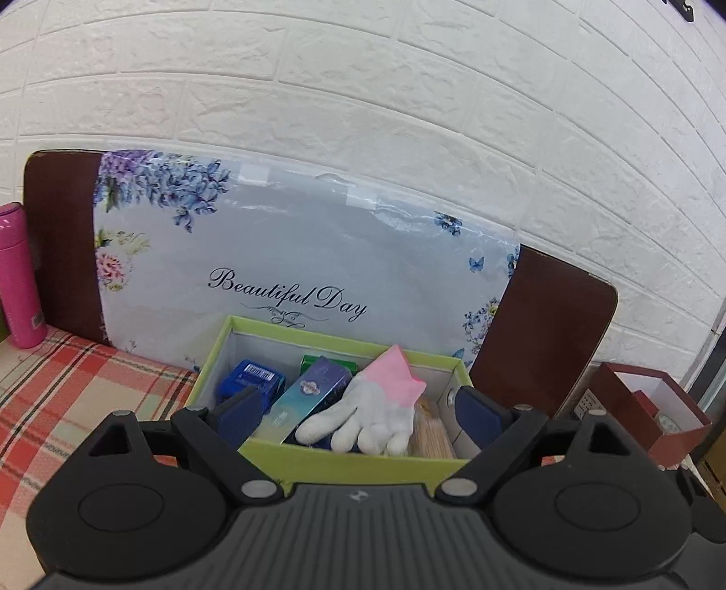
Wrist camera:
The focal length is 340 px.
- I'd like the distance from the camera to the brown board near (x=545, y=332).
- 40.3 cm.
- For the log: distance between the pink cuff near (x=391, y=379) and the surface at (x=213, y=182)?
- 27.0 cm.
- Now find how far the light green open box near (x=212, y=359) is from the surface at (x=86, y=320).
- 24.5 cm.
